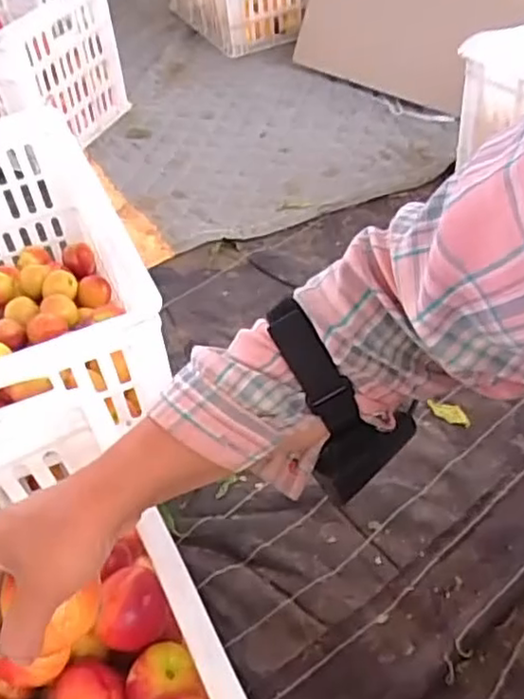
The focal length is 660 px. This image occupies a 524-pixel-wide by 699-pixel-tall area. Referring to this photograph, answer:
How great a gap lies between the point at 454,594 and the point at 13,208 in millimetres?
797

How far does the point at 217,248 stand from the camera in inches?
43.87

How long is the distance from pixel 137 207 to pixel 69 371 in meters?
0.666

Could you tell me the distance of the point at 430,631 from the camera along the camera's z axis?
2.241ft

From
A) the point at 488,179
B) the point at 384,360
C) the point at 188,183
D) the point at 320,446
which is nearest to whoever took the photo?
the point at 488,179

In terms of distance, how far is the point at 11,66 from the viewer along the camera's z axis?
3.853 feet

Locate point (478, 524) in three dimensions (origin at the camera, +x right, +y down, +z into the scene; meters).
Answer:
(0.242, 0.196, 0.749)

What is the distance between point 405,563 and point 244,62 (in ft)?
4.259

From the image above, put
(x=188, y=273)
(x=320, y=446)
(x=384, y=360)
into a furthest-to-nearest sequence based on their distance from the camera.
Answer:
1. (x=188, y=273)
2. (x=320, y=446)
3. (x=384, y=360)

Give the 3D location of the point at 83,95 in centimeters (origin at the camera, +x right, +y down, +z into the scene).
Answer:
(-37.5, -53.6, 135.7)

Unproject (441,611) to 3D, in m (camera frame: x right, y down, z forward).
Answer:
(0.185, 0.271, 0.693)

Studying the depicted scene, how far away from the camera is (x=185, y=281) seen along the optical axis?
1.084m

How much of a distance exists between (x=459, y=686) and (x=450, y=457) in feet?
0.871

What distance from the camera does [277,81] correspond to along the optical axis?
151.3cm

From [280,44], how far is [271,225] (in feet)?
2.345

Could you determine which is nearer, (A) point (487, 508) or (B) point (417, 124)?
(A) point (487, 508)

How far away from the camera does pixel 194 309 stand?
1.037 meters

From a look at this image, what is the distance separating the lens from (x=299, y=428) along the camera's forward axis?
1.244 feet

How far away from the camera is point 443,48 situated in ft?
5.269

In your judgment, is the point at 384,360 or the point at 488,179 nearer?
the point at 488,179

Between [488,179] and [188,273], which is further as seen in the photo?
[188,273]

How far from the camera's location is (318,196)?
1229 mm

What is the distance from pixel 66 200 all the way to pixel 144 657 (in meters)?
0.731
